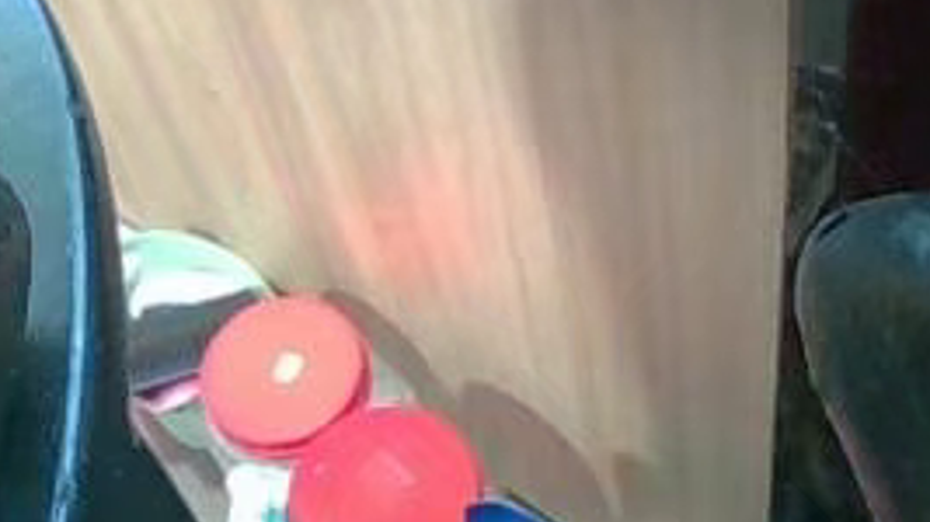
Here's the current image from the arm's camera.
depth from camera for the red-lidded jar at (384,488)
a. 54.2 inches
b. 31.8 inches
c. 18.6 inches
b.

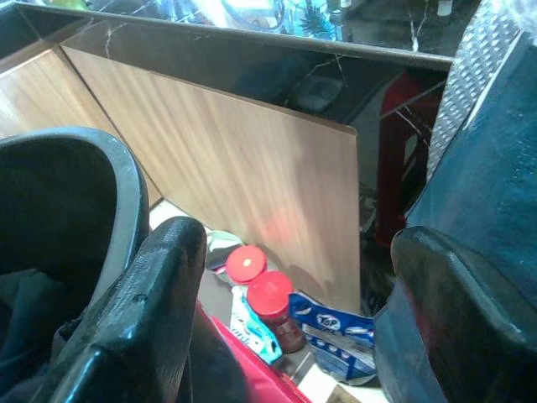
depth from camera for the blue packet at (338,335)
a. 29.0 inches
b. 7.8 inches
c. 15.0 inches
a.

